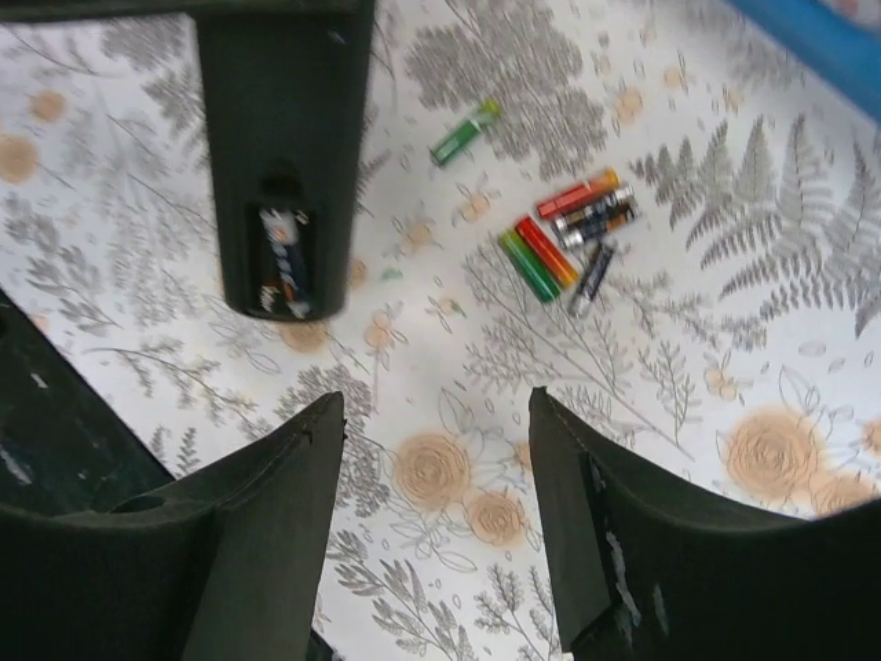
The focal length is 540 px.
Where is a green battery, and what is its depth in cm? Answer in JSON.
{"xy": [487, 113], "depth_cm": 28.4}
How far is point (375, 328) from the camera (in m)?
0.296
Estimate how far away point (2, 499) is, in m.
0.320
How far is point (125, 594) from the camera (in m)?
0.053
